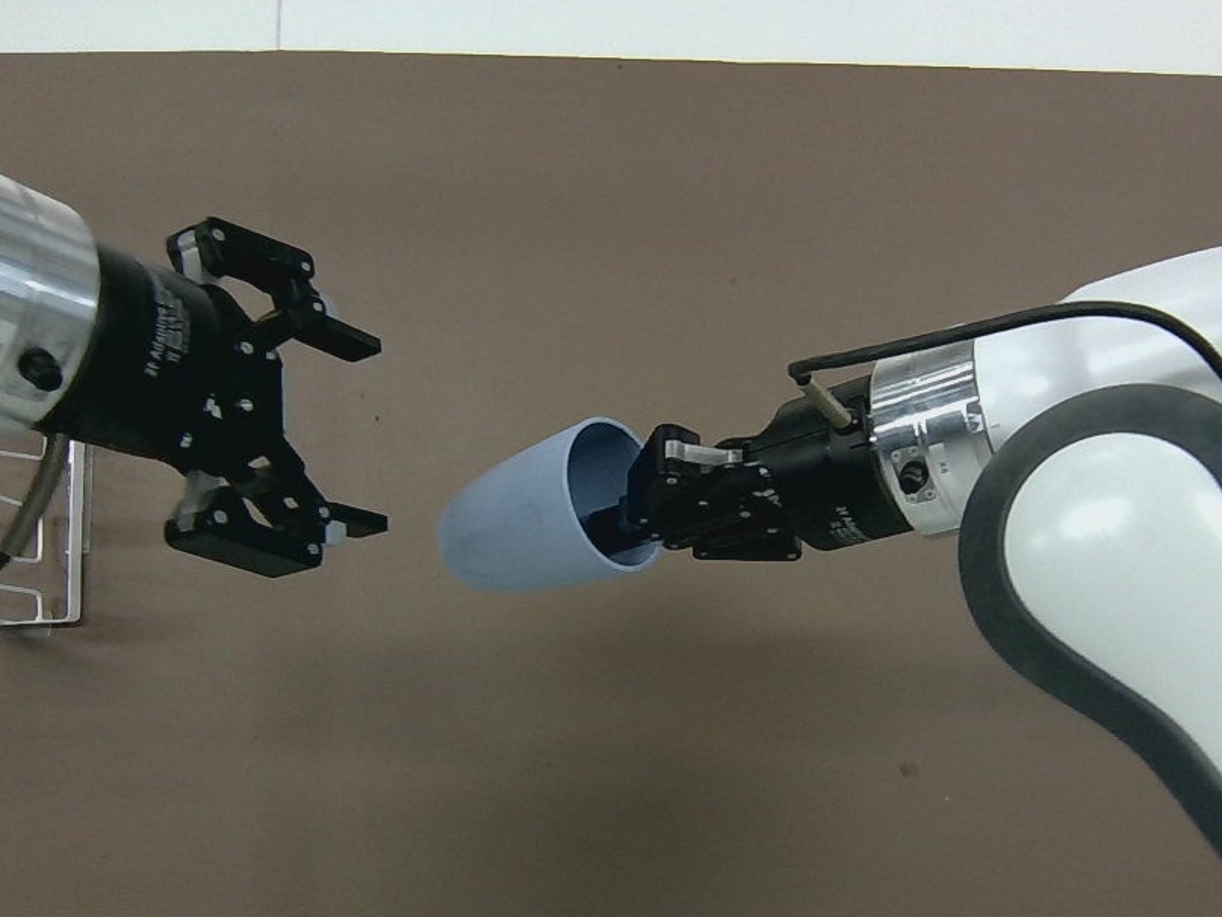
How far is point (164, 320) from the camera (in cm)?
37.7
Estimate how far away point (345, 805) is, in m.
0.832
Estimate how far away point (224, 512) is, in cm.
41.3
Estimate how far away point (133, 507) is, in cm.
84.6
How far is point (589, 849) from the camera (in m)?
0.831
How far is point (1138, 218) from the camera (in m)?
0.880
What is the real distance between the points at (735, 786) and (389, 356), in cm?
46.1
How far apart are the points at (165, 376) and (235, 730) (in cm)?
53.2
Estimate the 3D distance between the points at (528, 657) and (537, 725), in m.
0.056
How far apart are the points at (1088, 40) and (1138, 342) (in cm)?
64.1
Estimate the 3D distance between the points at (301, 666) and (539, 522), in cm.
44.8
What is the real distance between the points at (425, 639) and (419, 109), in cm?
45.1
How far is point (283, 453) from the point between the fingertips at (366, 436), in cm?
7.7
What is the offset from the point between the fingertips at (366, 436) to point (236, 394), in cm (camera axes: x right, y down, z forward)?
-2.6, -1.0, -8.3
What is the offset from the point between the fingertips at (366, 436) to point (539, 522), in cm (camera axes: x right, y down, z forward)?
9.1, 4.4, -2.7
